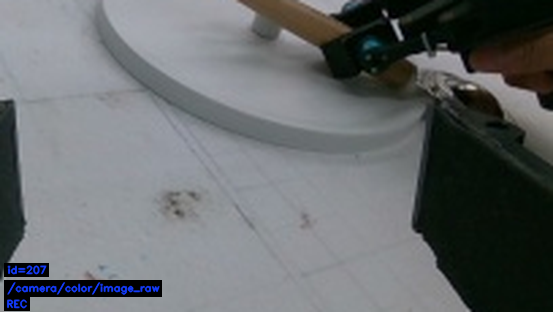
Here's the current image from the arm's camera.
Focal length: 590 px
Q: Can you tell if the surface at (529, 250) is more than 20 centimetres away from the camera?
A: no
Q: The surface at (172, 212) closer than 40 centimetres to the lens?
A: yes
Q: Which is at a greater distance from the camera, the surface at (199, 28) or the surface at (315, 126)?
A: the surface at (199, 28)
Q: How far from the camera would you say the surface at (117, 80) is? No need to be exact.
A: approx. 29 centimetres
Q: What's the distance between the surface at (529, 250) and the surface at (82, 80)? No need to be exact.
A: approx. 24 centimetres
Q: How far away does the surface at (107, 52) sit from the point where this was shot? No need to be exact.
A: approx. 31 centimetres
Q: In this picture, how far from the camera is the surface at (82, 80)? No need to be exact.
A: approx. 29 centimetres
